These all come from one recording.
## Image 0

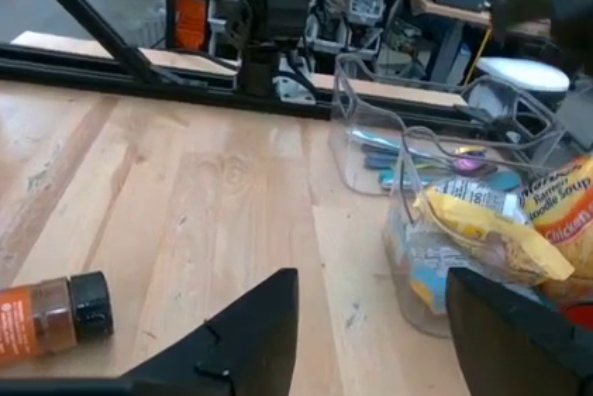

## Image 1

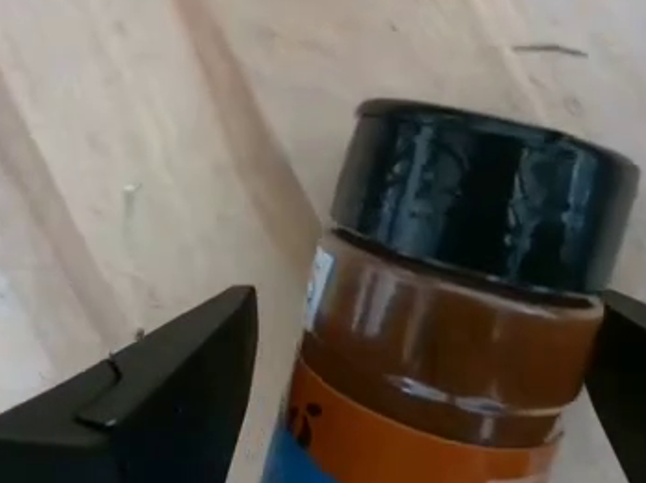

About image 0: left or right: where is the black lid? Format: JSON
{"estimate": "left"}

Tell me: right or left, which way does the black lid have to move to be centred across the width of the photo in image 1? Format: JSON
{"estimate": "left"}

